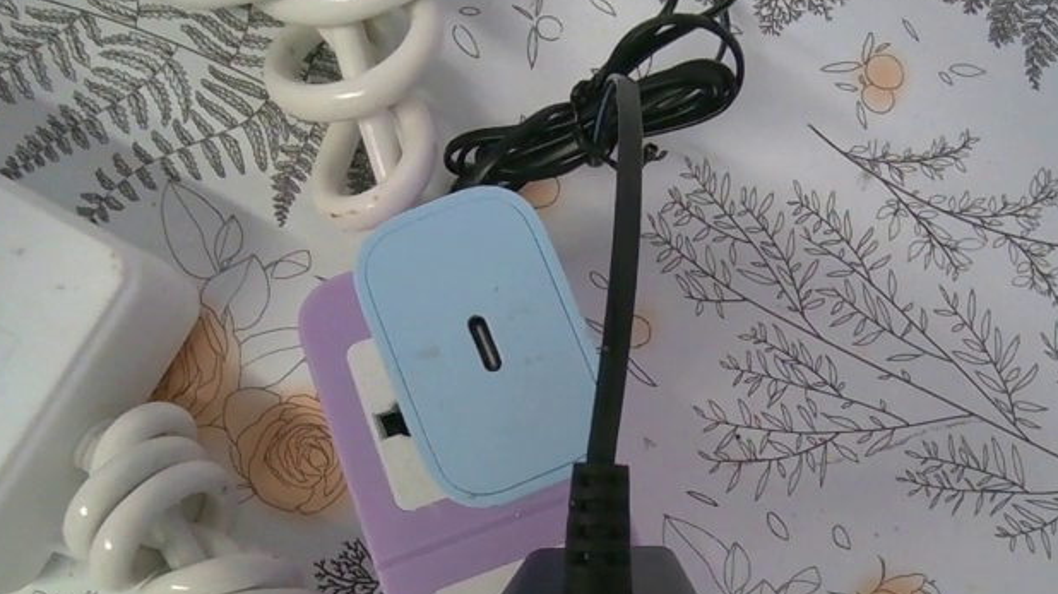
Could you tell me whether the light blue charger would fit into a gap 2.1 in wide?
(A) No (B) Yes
(B)
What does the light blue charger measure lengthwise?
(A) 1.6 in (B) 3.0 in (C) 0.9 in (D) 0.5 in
(A)
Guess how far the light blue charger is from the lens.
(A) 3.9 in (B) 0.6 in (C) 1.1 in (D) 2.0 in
(A)
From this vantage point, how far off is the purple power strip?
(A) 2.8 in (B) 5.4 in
(B)
